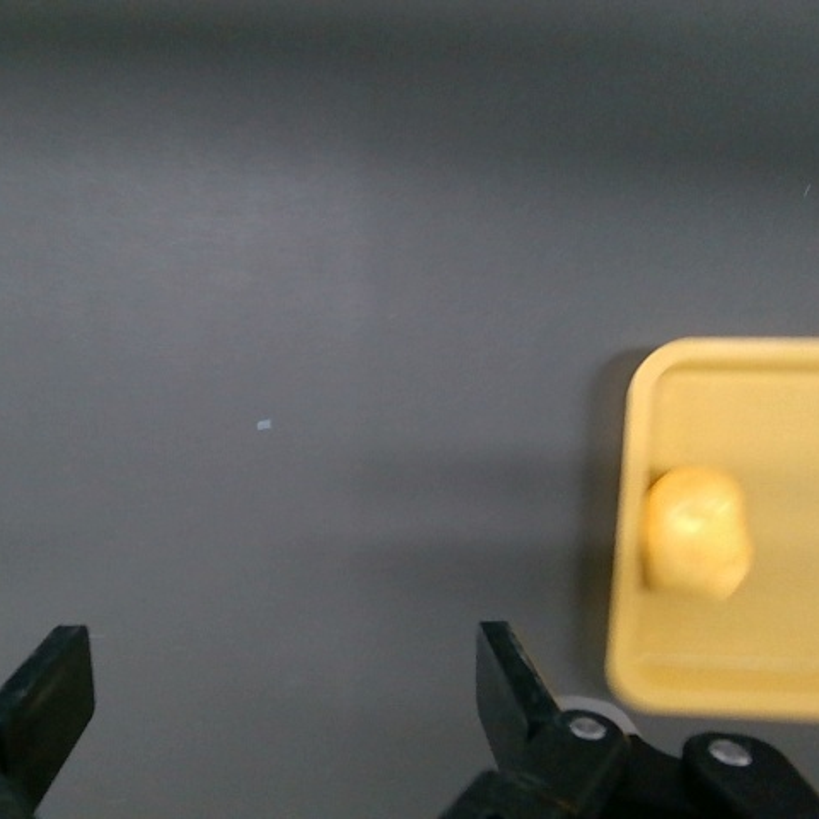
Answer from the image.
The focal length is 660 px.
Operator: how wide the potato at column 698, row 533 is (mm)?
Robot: Approximately 68 mm
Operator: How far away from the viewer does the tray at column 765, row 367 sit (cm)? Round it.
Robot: Approximately 45 cm
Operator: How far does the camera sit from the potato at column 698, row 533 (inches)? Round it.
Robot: Approximately 17 in
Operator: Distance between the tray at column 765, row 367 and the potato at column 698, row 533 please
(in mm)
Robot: Approximately 126 mm
